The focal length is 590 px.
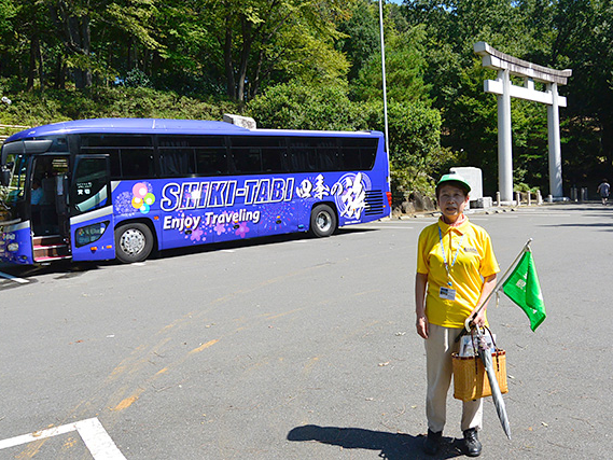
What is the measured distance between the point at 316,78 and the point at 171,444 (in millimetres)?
34280

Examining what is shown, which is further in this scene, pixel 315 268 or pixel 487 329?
pixel 315 268

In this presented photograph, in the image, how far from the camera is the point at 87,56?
27.1 metres

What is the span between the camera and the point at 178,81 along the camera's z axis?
3515cm

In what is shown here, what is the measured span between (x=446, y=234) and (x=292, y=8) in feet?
95.9

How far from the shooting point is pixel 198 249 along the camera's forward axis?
16464 millimetres

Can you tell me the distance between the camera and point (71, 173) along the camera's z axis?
13028 mm

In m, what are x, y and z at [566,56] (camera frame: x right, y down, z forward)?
(20.86, -13.93, 46.81)

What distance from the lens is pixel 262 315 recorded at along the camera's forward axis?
25.5 feet

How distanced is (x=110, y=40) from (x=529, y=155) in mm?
29061

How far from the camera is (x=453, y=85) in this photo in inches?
1764

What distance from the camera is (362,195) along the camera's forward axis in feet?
63.5

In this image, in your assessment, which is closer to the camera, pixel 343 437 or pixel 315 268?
pixel 343 437

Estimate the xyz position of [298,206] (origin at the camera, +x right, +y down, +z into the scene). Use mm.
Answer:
(-222, -707, 17557)

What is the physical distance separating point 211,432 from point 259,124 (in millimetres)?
24636

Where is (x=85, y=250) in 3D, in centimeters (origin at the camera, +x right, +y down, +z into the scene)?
(-484, 45, 1303)

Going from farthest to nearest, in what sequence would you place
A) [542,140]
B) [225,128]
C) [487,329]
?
[542,140] → [225,128] → [487,329]

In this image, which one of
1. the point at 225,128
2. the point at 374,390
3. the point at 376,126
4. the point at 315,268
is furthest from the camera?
the point at 376,126

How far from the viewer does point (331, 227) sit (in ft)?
60.9

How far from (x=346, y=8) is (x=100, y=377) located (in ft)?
112

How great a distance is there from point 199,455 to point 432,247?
202 centimetres

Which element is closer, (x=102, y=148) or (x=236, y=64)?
(x=102, y=148)

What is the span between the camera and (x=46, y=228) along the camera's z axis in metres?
12.9
